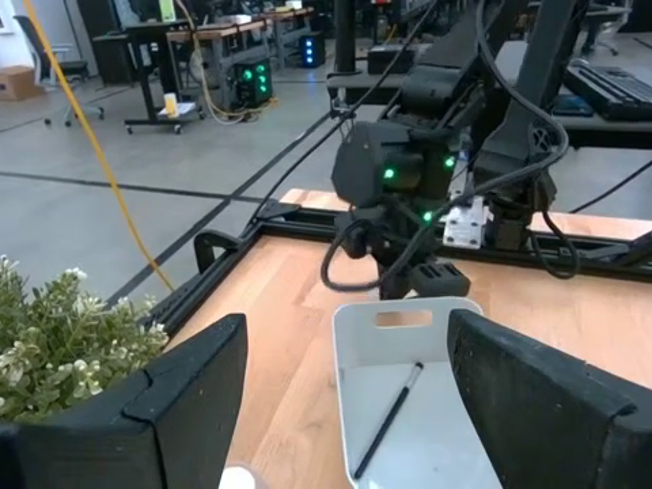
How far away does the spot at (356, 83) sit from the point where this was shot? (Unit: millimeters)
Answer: Its depth is about 1128 mm.
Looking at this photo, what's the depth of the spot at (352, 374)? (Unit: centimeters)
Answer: Estimated at 45.8 cm.
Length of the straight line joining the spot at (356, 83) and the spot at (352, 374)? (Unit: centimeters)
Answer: Approximately 86.5 cm.
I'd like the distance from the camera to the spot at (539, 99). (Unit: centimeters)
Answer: Estimated at 51.4 cm.
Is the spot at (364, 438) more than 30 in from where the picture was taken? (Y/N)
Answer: N
